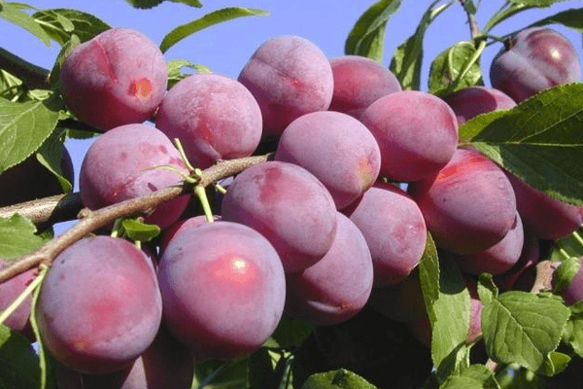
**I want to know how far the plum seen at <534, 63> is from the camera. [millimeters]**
About 714 millimeters

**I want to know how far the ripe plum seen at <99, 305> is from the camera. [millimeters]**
About 483 millimeters

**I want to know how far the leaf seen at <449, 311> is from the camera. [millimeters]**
About 611 millimeters

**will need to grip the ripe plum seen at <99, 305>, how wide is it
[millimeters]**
About 41 millimeters

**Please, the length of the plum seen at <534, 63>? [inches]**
About 1.8 inches

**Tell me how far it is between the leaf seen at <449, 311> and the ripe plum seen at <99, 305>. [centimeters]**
About 18.2 centimeters

